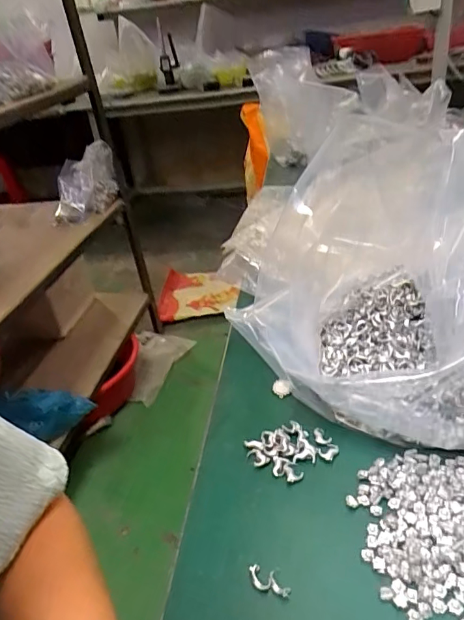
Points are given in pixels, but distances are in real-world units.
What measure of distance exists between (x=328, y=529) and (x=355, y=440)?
0.310 feet

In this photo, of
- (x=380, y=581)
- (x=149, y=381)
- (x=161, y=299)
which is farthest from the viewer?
(x=161, y=299)

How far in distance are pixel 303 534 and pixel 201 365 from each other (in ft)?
4.392

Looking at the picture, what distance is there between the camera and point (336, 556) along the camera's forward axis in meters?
0.349

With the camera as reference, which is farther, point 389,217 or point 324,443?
point 389,217

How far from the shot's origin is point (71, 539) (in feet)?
1.039

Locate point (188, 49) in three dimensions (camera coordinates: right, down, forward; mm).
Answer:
(-212, -1276, 2274)

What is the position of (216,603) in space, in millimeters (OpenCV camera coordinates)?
(-11, 208, 329)

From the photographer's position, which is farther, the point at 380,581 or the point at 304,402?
the point at 304,402

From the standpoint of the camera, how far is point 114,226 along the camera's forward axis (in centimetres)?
240.0

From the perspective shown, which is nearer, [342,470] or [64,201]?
[342,470]

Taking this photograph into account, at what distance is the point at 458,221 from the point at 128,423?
1.228 meters

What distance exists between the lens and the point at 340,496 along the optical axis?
389 millimetres

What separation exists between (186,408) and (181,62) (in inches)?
68.11

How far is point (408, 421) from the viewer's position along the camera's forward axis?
0.421m

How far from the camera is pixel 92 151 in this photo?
4.721ft

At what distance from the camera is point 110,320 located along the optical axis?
166.8 centimetres

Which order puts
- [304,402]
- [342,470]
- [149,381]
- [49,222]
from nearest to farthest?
[342,470] → [304,402] → [49,222] → [149,381]

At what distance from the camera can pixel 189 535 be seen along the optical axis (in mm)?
371

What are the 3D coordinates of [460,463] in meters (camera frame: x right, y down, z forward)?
(0.196, 0.132, 0.399)

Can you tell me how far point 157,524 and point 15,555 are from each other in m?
0.990

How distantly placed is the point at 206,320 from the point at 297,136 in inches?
34.10

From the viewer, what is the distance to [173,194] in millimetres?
2624
